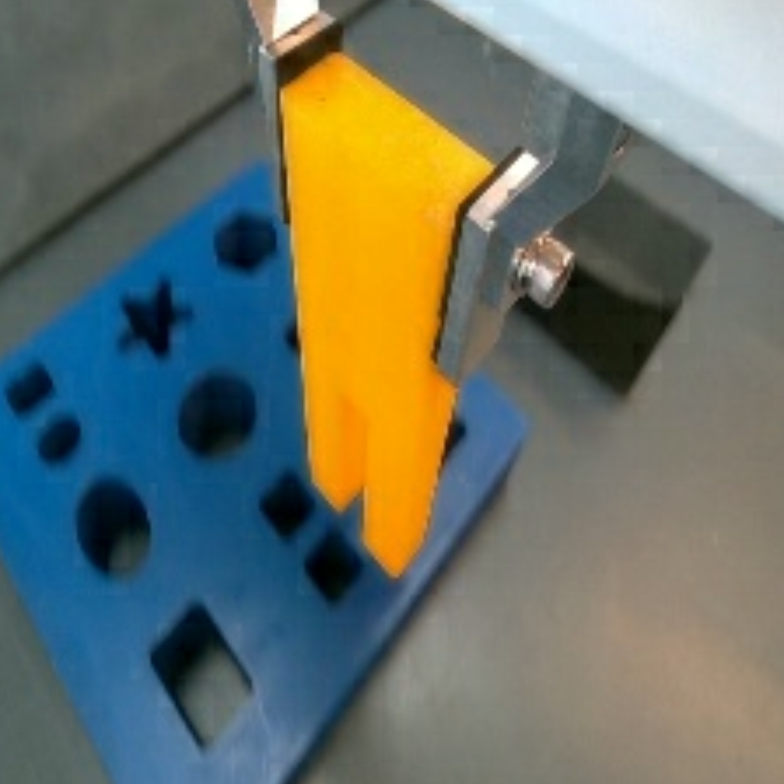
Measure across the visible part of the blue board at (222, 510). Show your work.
Physical span ≈ 23.0 cm
Edge pixels: (44, 332), (373, 661)
Span in pixels = sqrt((373 - 44)^2 + (661 - 332)^2) = 465 px
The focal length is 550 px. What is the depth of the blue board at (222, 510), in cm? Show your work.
Distance = focal length * physical span / span in pixels = 550 * 23.0 / 465 = 27.2 cm
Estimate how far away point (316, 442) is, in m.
0.211
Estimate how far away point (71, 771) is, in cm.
26.4
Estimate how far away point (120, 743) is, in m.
0.226
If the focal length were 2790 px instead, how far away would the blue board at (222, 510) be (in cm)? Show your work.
Distance = focal length * physical span / span in pixels = 2790 * 23.0 / 465 = 138.0 cm
